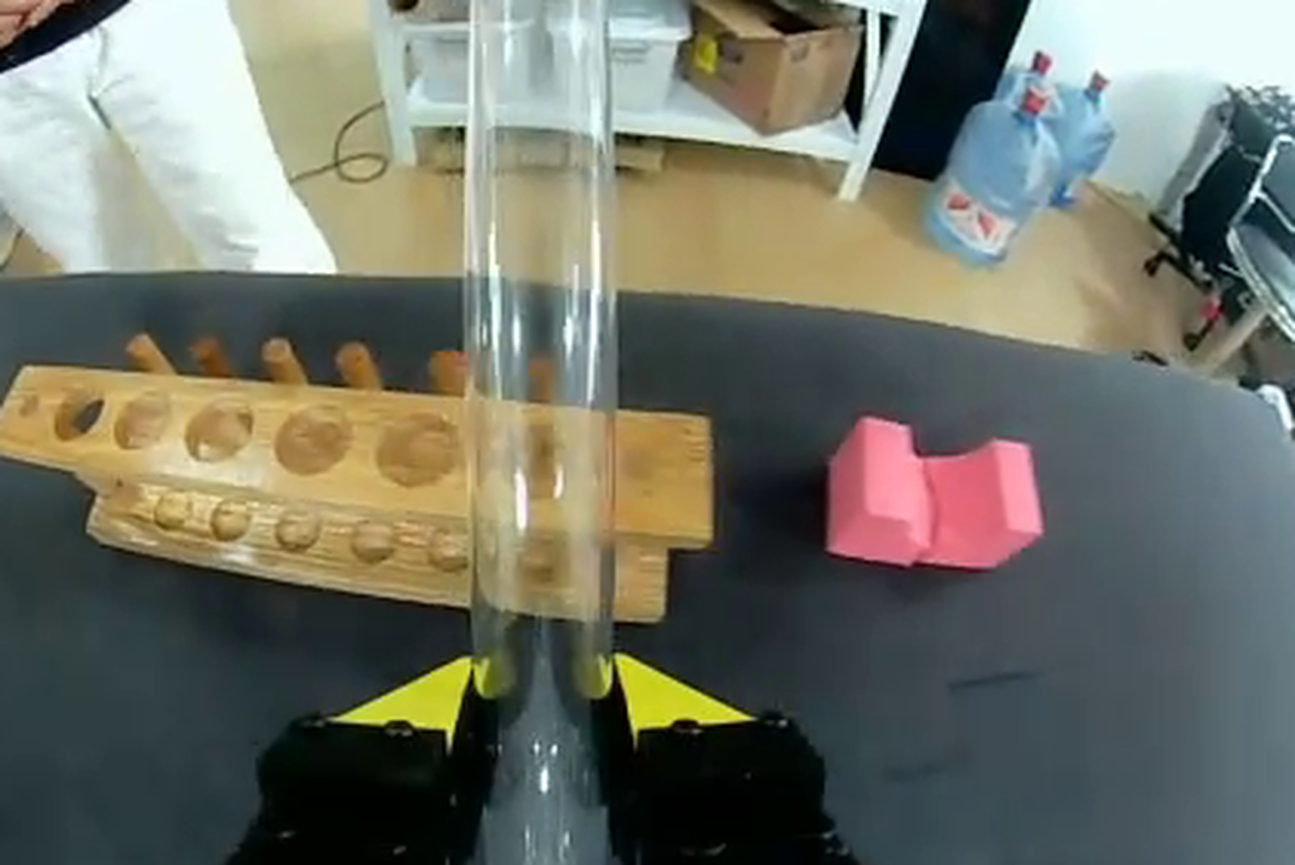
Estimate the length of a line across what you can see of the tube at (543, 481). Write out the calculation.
Real span: about 2.0 cm
Edges: (472, 481), (610, 481)
Apparent span = 610 - 472 = 138 px
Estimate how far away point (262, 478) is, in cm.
16.0
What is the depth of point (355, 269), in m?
1.396
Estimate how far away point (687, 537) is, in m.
0.154
